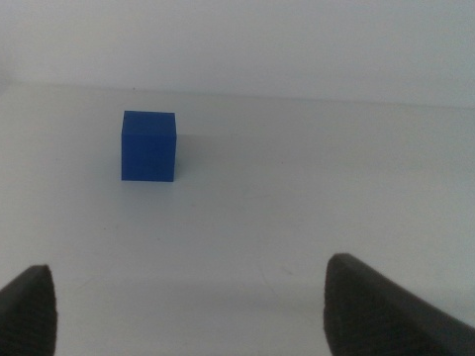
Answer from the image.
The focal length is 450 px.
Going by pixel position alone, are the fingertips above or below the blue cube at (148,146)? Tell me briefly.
The fingertips appear below the blue cube at (148,146) in the photo.

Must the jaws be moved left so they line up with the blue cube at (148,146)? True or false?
true

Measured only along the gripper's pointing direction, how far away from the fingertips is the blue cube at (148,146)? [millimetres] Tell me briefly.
The blue cube at (148,146): 297 mm.

